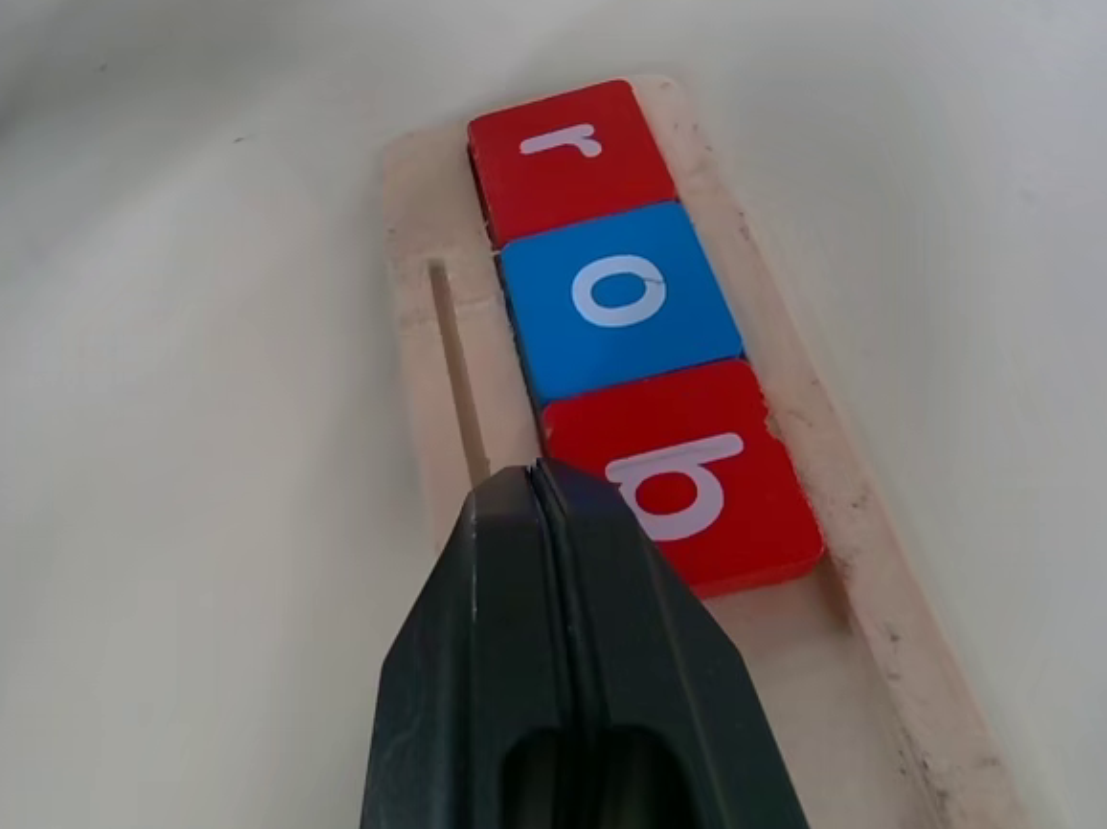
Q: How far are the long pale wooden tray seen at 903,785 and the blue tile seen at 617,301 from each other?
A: 7.3cm
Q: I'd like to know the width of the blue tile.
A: 3.1cm
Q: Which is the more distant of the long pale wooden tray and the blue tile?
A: the blue tile
